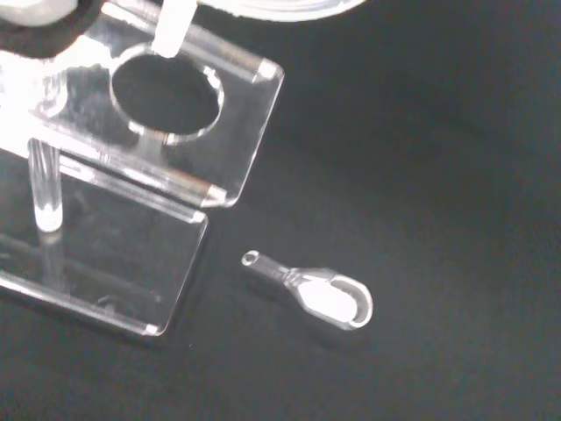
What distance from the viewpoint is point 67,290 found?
0.356m

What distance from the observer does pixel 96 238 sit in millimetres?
376

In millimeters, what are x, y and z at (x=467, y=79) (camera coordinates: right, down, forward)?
(200, -143, 585)

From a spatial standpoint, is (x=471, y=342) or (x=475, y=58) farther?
(x=475, y=58)

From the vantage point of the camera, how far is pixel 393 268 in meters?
0.450

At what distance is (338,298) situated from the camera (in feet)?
1.356

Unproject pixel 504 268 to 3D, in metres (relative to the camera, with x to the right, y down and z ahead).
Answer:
(0.201, 0.052, 0.491)

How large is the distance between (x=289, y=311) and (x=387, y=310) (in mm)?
84

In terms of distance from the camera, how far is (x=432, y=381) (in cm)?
41.9

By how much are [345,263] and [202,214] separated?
12.3 cm

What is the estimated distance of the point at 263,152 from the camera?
0.455 meters

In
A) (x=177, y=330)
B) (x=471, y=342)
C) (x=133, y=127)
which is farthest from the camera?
(x=471, y=342)

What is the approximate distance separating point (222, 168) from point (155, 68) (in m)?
0.268

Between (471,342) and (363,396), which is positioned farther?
(471,342)

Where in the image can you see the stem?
(171,25)

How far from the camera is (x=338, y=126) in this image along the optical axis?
49.5 centimetres

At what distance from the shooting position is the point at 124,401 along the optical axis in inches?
13.42

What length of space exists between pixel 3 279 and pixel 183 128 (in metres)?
0.175
